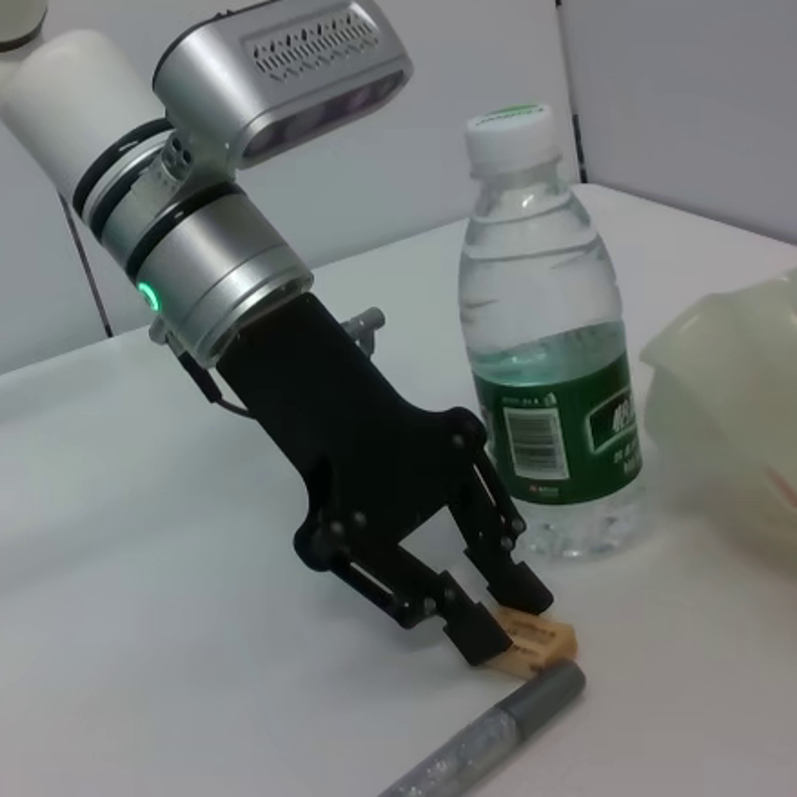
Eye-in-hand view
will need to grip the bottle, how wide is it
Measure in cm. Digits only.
5.8
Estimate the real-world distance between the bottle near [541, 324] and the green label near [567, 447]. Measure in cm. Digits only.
5.0
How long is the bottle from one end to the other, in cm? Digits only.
18.0
